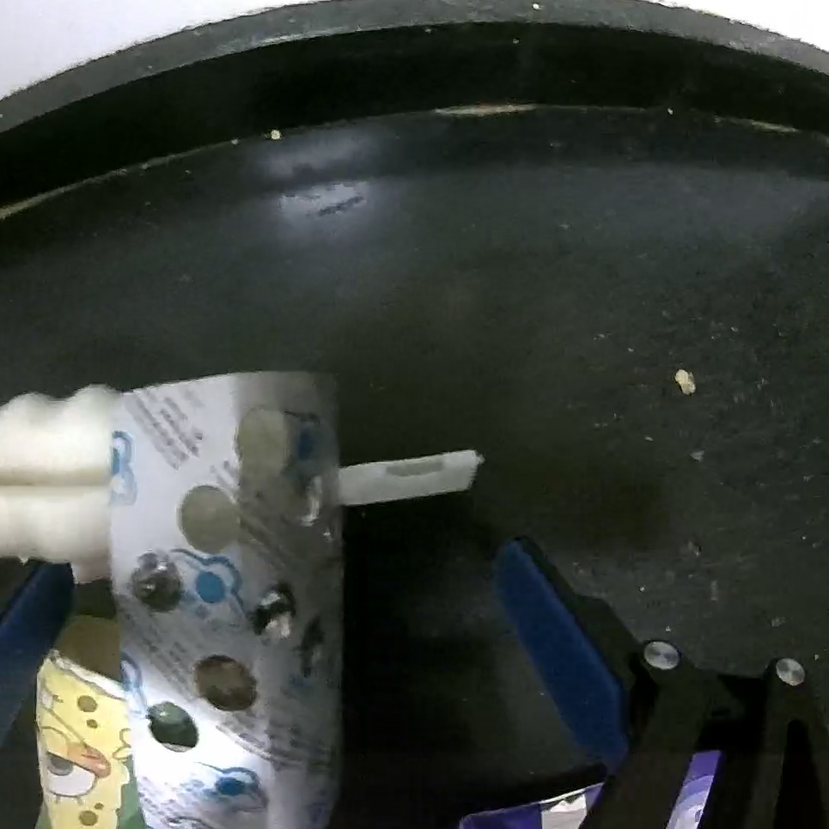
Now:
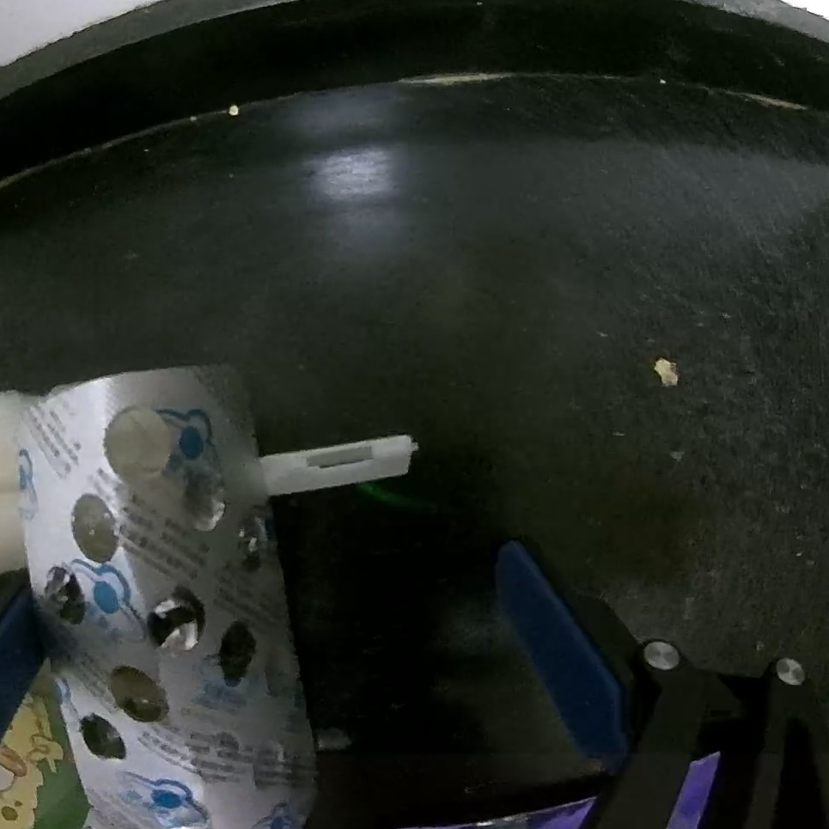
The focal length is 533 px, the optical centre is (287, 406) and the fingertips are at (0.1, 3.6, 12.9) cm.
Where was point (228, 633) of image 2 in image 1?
[308, 626]
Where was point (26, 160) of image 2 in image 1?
[59, 179]
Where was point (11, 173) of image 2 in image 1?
[41, 192]
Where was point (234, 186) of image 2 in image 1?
[287, 210]
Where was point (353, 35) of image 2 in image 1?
[404, 68]
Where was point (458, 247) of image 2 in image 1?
[501, 270]
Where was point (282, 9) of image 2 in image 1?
[338, 39]
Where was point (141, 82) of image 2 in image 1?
[193, 103]
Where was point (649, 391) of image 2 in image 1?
[673, 399]
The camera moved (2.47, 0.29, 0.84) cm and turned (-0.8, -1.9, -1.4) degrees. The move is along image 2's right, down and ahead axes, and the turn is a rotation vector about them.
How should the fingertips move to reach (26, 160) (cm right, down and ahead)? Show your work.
Match in image 1: (59, 179)
Lens distortion: too large to triangulate
Depth by eye: about 18.6 cm
Right of the camera: about -10.9 cm
Down from the camera: about -10.3 cm
Offset = (right, down, depth) - fingertips = (-10.9, -10.3, 18.6) - (0.1, 3.6, 12.9) = (-11.0, -13.9, 5.7) cm
Would closing now pinch that exact spot? no
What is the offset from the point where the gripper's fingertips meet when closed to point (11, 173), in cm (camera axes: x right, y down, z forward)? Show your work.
Match in image 1: (41, 192)
Lens distortion: too large to triangulate
Depth by eye: about 19.1 cm
Right of the camera: about -11.9 cm
Down from the camera: about -10.0 cm
Offset = (right, down, depth) - fingertips = (-11.9, -10.0, 19.1) - (0.1, 3.6, 12.9) = (-12.0, -13.6, 6.2) cm
Would closing now pinch that exact spot? no
